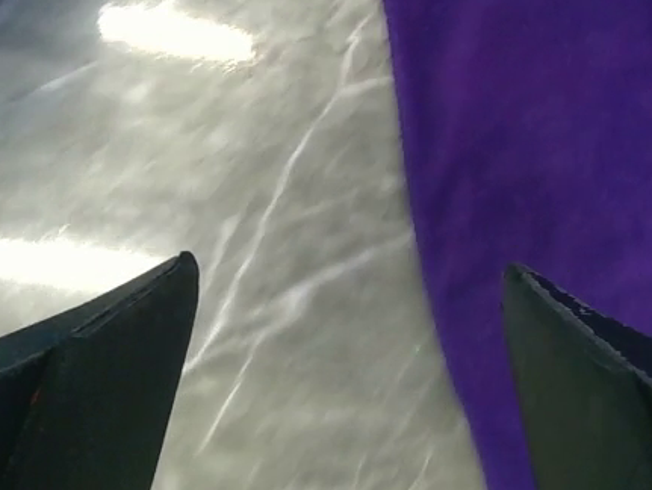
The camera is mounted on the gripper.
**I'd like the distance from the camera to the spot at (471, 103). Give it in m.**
0.254

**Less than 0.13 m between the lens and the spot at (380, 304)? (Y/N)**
N

